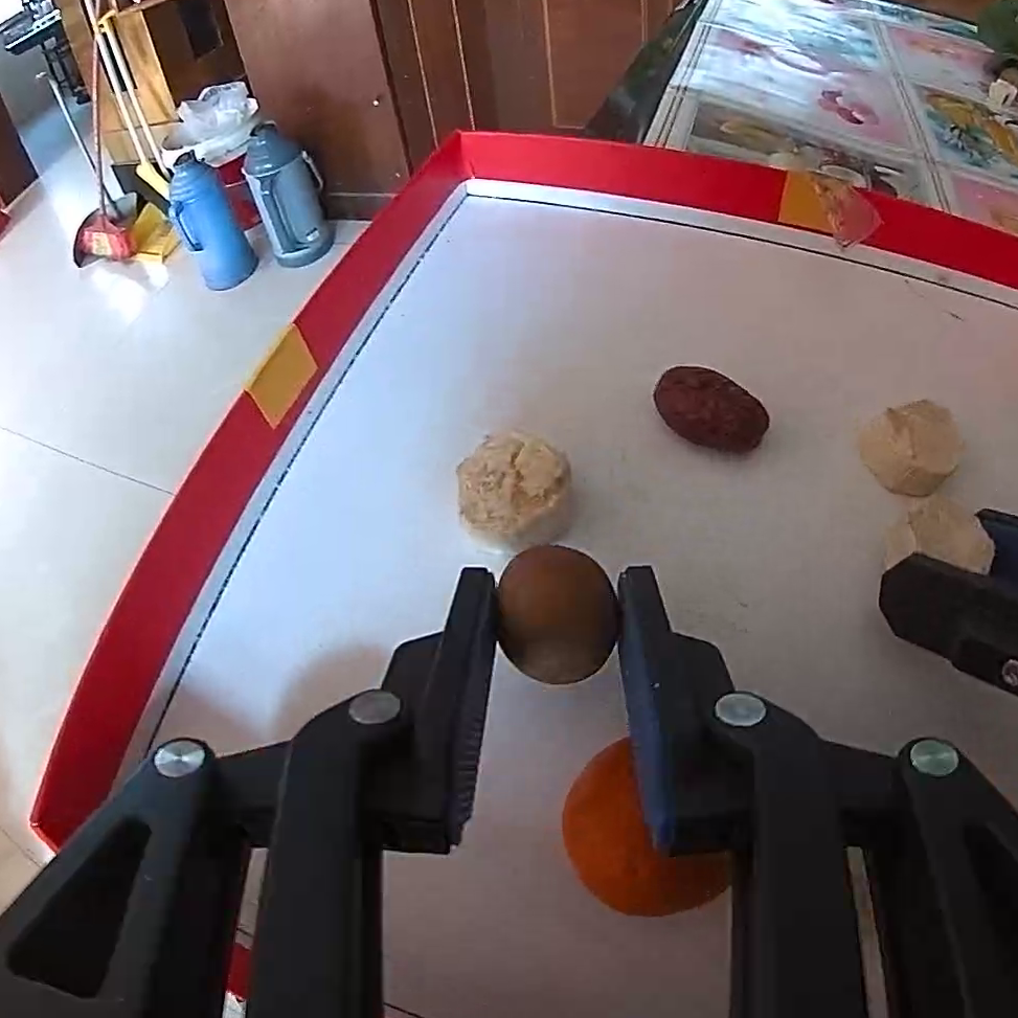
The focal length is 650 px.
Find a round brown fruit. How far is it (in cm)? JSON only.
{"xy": [556, 598], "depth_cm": 10.4}
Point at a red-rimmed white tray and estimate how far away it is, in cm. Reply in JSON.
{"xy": [533, 277], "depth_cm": 20.3}
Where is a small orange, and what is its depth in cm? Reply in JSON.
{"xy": [619, 868], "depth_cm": 8.0}
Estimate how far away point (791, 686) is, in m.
0.119
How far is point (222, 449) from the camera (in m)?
0.140
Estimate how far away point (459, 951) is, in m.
0.090
